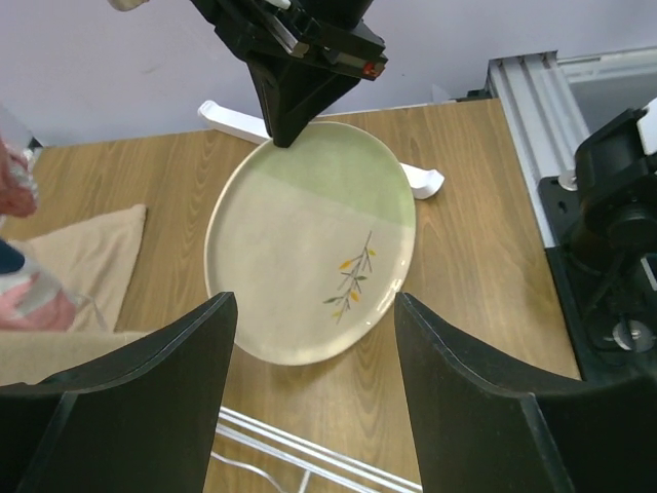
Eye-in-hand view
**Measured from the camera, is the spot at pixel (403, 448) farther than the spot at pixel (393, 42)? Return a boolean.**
False

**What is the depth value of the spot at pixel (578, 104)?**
Around 51.4 centimeters.

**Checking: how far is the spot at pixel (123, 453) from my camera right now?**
Around 7.0 centimeters.

